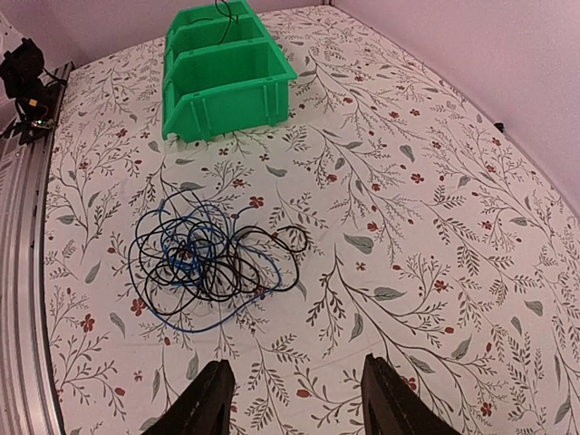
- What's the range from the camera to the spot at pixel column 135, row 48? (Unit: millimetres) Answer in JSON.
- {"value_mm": 584}
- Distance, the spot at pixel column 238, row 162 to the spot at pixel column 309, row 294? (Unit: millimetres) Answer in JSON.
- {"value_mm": 185}
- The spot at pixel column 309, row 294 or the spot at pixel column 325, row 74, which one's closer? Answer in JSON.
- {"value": "spot at pixel column 309, row 294"}
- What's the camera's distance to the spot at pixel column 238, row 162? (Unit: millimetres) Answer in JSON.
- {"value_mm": 374}
